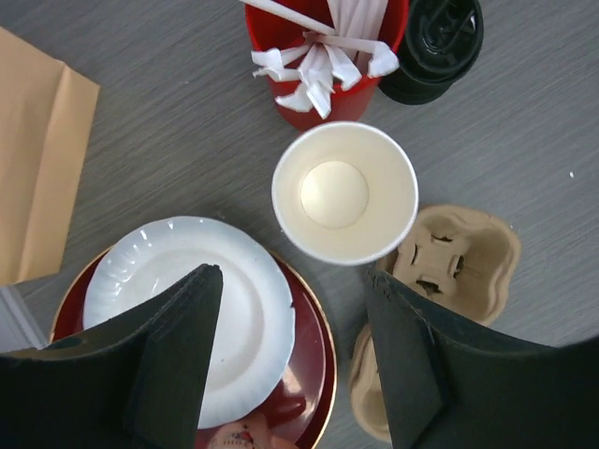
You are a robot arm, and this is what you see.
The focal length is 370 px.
The cup @ (346, 184): left or right of the hand?
Right, judging by the image.

How far forward must the end effector still travel before its fingertips draw even with the cup @ (346, 184) in centimeters?
Approximately 11.1 centimetres.

